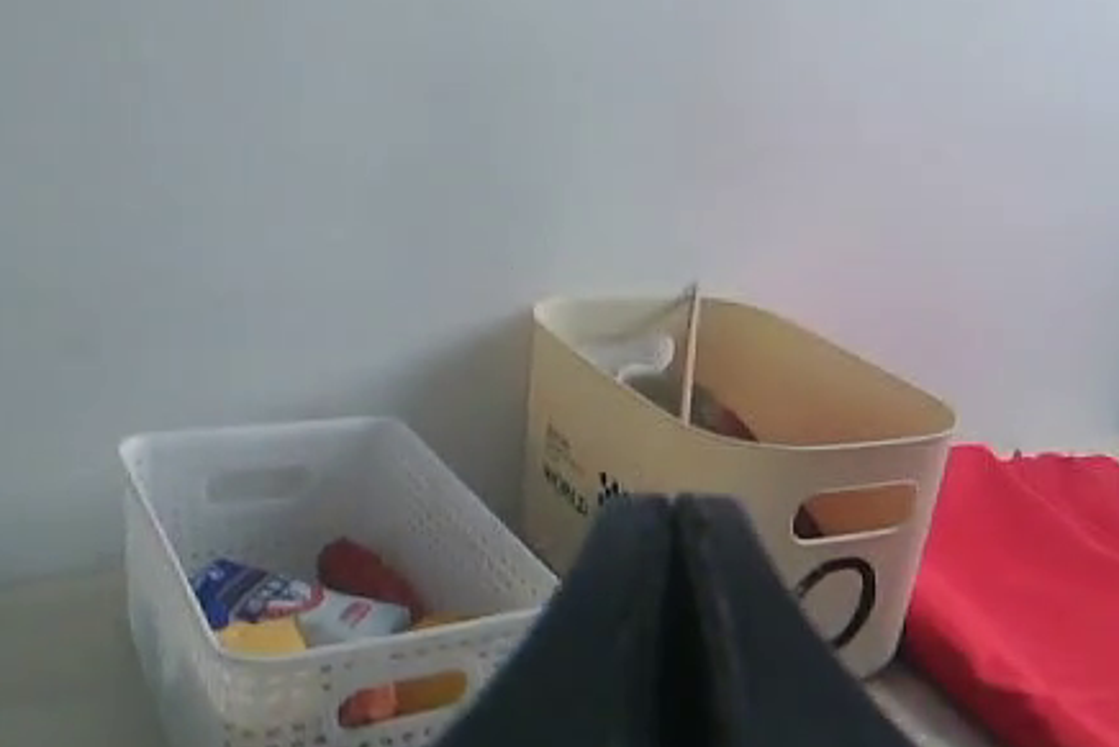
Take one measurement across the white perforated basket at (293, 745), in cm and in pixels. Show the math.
Real size ≈ 16.9 cm
Opposite edges: (156, 706), (427, 450)
Size in pixels = √((427 − 156)² + (706 − 450)²) = 373 px
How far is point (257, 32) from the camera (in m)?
0.61
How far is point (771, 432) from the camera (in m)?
0.76
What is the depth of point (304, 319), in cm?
67.0
